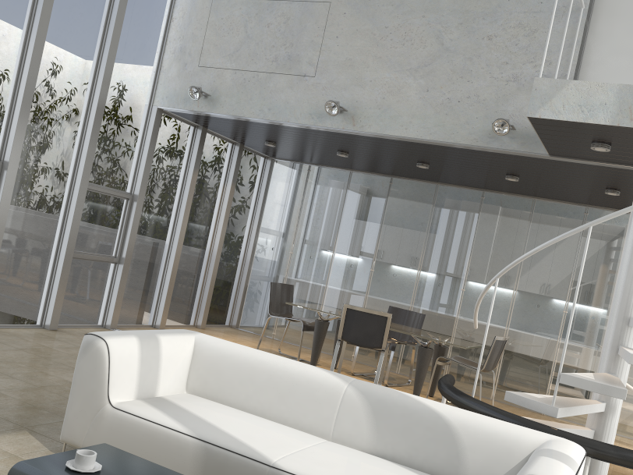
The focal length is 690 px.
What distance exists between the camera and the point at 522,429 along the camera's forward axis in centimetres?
352

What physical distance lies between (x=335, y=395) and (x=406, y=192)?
6.14 metres

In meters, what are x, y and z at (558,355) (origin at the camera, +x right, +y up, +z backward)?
(3.04, -1.48, -8.55)

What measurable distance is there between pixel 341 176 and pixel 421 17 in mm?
3581

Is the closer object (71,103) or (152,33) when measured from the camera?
(71,103)

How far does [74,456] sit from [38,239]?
195 inches

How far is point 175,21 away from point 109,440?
5.94 m

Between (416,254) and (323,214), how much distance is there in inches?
61.6

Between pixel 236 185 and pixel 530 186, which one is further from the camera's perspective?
pixel 236 185

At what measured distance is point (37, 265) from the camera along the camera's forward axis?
7263 millimetres

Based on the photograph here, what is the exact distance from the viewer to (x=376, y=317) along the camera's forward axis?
738 centimetres

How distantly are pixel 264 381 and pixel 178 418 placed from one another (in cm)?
62

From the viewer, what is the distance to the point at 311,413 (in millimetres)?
3894

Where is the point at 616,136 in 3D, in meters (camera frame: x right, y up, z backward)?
(2.23, 0.75, -5.11)

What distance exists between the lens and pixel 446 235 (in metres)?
9.40

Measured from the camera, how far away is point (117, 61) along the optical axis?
7.75 m

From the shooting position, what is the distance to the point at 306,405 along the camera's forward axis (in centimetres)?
392

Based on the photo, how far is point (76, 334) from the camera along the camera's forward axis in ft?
24.4

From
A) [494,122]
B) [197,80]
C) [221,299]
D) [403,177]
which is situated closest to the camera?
[494,122]

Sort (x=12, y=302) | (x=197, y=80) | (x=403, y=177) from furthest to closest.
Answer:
(x=403, y=177)
(x=197, y=80)
(x=12, y=302)

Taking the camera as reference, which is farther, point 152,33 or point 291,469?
point 152,33

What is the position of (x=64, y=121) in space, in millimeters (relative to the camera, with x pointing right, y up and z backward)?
(-2601, 1197, -7248)

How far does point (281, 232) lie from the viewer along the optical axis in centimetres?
1051
